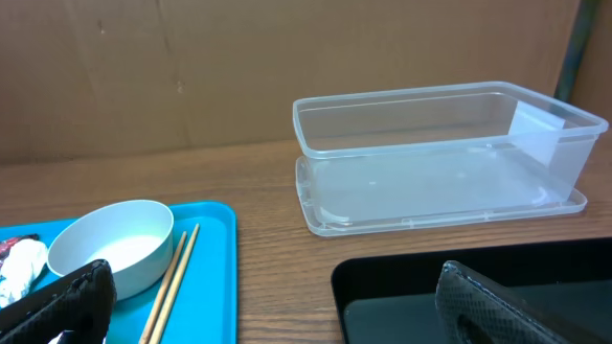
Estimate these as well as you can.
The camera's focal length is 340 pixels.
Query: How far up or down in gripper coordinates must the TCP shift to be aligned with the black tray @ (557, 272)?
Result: down by 14.6 centimetres
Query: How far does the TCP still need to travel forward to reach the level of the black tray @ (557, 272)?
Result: 15.6 centimetres
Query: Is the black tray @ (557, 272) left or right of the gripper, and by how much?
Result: right by 24.8 centimetres
